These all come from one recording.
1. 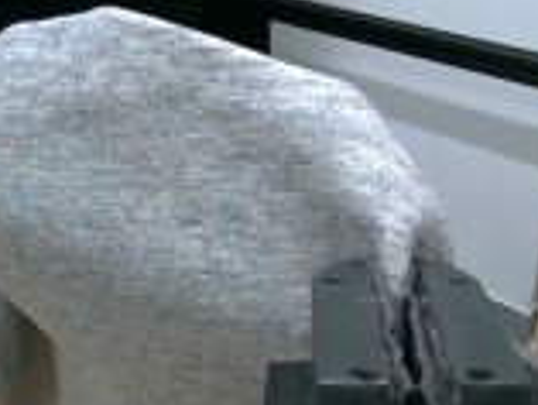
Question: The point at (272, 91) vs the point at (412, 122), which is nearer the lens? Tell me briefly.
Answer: The nearer one is the point at (272, 91).

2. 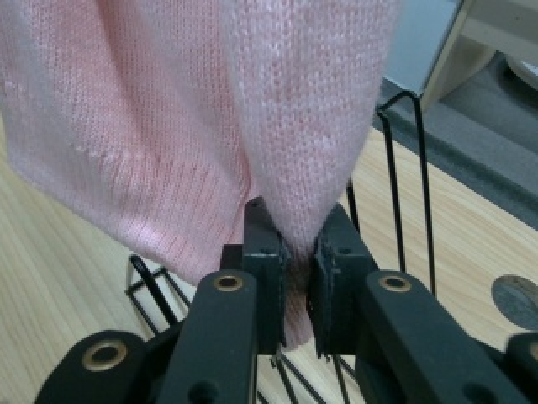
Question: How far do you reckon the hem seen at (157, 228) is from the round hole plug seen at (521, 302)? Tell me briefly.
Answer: They're about 31.2 cm apart.

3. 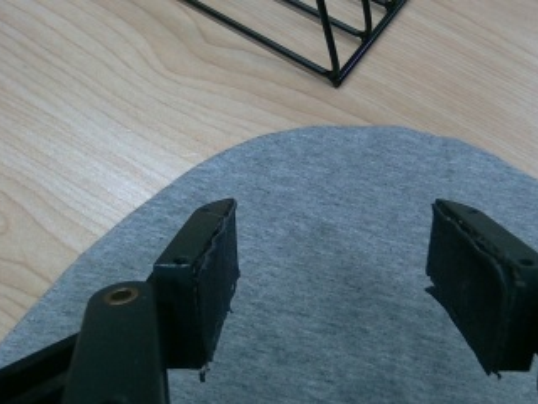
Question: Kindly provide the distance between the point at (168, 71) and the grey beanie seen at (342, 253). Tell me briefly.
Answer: roughly 11.4 cm

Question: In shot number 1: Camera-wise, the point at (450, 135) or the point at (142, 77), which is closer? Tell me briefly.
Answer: Going with the point at (142, 77).

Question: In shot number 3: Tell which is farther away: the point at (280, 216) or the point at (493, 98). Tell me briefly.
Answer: The point at (493, 98) is farther.

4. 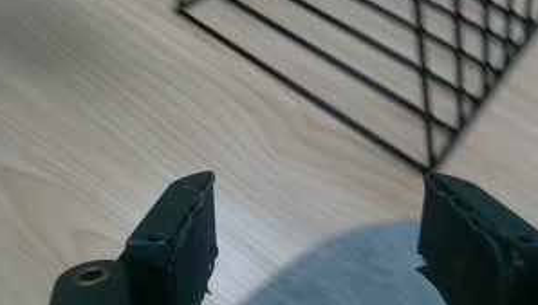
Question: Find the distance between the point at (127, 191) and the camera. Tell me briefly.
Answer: About 19.0 cm.

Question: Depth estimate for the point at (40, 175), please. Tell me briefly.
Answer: About 19.4 cm.

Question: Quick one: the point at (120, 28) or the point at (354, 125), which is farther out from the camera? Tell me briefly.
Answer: The point at (120, 28) is farther.

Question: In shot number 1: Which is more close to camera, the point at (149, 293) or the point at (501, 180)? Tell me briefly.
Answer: That would be the point at (149, 293).

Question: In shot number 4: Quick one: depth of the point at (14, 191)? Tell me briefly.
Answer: The depth is 18.9 cm.

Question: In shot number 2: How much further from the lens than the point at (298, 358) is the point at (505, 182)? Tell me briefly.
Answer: Roughly 94.0 cm farther from the camera.

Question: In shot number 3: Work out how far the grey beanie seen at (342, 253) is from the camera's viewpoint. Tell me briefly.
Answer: About 13.2 cm.

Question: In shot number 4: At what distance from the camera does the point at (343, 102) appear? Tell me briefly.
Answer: Close to 22.5 cm.

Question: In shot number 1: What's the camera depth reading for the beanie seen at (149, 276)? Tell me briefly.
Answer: It's 13.1 cm away.

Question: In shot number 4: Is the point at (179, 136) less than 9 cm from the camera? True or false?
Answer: False

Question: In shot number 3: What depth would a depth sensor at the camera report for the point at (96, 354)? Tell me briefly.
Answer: Roughly 5.5 cm from the viewpoint.

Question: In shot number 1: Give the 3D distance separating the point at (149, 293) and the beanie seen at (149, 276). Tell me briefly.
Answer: roughly 0.3 cm

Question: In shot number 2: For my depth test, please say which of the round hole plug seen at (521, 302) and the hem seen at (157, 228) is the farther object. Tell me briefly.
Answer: The more distant is the round hole plug.

